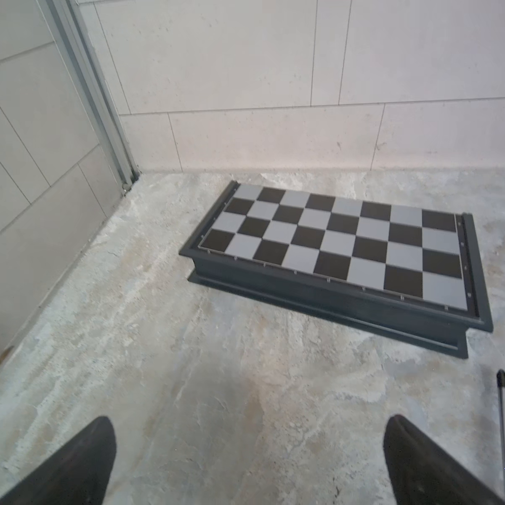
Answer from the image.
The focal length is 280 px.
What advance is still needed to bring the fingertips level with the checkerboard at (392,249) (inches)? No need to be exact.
Roughly 6 inches

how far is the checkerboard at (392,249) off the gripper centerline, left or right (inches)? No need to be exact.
5 inches to the right

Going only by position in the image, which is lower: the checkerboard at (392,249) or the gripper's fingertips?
The gripper's fingertips

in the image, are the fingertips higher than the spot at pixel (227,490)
Yes

